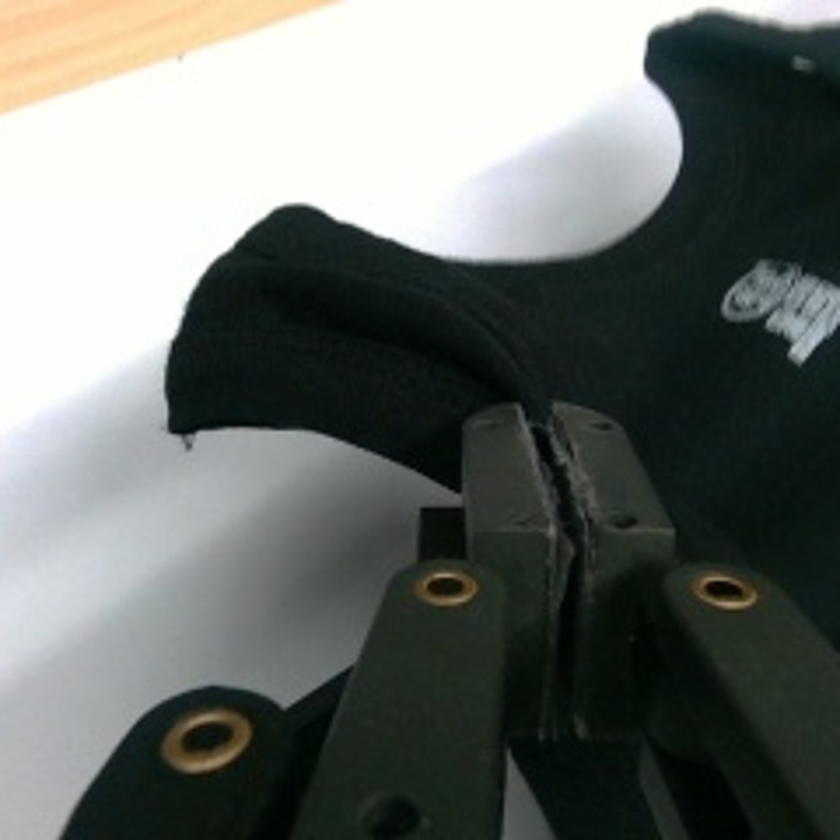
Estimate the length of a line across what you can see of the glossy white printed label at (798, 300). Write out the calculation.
Physical size ≈ 2.2 cm
Endpoints: (752, 270), (837, 326)
Size in the image = √((837 − 752)² + (326 − 270)²) = 102 px
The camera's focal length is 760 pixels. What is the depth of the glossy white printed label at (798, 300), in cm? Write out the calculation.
Distance from the camera = focal length × physical size ÷ size in the image = 760 × 2.2 ÷ 102 = 16.4 cm
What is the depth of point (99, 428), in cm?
19.3
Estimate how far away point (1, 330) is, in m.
0.202
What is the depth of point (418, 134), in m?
0.286
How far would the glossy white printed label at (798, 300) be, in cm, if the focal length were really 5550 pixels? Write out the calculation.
Distance from the camera = focal length × physical size ÷ size in the image = 5550 × 2.2 ÷ 102 = 119.7 cm
